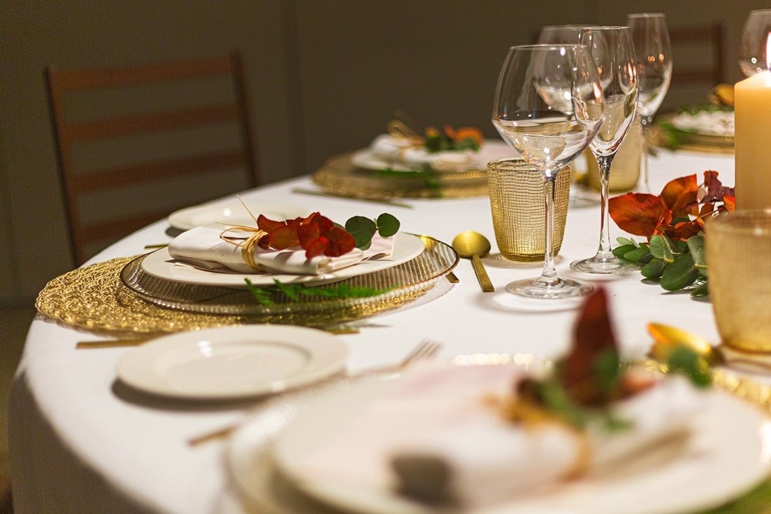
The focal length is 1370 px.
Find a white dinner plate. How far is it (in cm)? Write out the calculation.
Pixel: (237, 281)
Endpoints: (144, 271), (424, 248)
Size in the image = √((424 - 144)² + (271 - 248)²) = 281 px
Actual size ≈ 26.9 cm
Distance = focal length · actual size / size in the image = 1370 · 26.9 / 281 = 131.1 cm
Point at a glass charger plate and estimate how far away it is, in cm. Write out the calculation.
Pixel: (285, 305)
Endpoints: (130, 289), (456, 264)
Size in the image = √((456 - 130)² + (289 - 264)²) = 327 px
Actual size ≈ 31.4 cm
Distance = focal length · actual size / size in the image = 1370 · 31.4 / 327 = 131.6 cm
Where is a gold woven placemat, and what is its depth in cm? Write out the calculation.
Pixel: (141, 315)
Endpoints: (36, 303), (430, 287)
Size in the image = √((430 - 36)² + (303 - 287)²) = 394 px
Actual size ≈ 37.2 cm
Distance = focal length · actual size / size in the image = 1370 · 37.2 / 394 = 129.4 cm
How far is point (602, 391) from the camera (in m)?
0.881
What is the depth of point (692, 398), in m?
0.896
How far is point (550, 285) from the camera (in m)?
1.332
